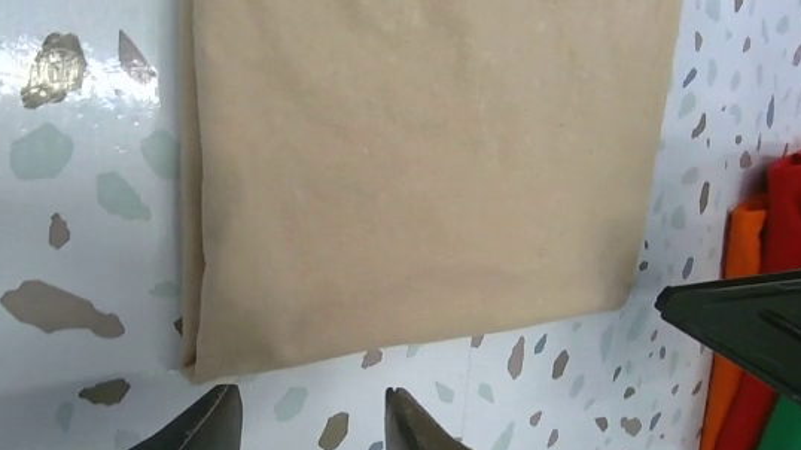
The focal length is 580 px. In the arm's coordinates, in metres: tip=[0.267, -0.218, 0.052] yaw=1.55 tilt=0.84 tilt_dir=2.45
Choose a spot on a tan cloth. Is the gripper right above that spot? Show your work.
Tan cloth: at (420, 119)
Spot straight below the gripper: (233, 354)
Error right in the picture ≈ 0.077 m
Error up in the picture ≈ 0.077 m
Picture right, in the arm's axes = (cos(yaw), sin(yaw)) = (cos(1.55), sin(1.55)) = (0.021, 1.000)
Picture up, in the arm's axes = (-sin(yaw), cos(yaw)) = (-1.000, 0.021)
Move = error right · picture right + error up · picture up = 0.077 · (0.021, 1.000) + 0.077 · (-1.000, 0.021) = (-0.075, 0.079) m
New position = tip + move = (0.267, -0.218) + (-0.075, 0.079) = (0.192, -0.139) m
Distance to move = √((-0.075)² + 0.079²) = 0.109 m
Lined up (within 0.02 m)? 0.109 ≥ 0.02, so no
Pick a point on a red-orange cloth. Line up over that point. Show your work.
Red-orange cloth: at (788, 178)
Spot straight below the gripper: (233, 354)
Error right in the picture ≈ 0.392 m
Error up in the picture ≈ 0.058 m
Picture right, in the arm's axes = (cos(yaw), sin(yaw)) = (cos(1.55), sin(1.55)) = (0.021, 1.000)
Picture up, in the arm's axes = (-sin(yaw), cos(yaw)) = (-1.000, 0.021)
Move = error right · picture right + error up · picture up = 0.392 · (0.021, 1.000) + 0.058 · (-1.000, 0.021) = (-0.050, 0.393) m
New position = tip + move = (0.267, -0.218) + (-0.050, 0.393) = (0.217, 0.175) m
Distance to move = √((-0.050)² + 0.393²) = 0.396 m
Lined up to begin with (within 0.02 m)? 0.396 ≥ 0.02, so no
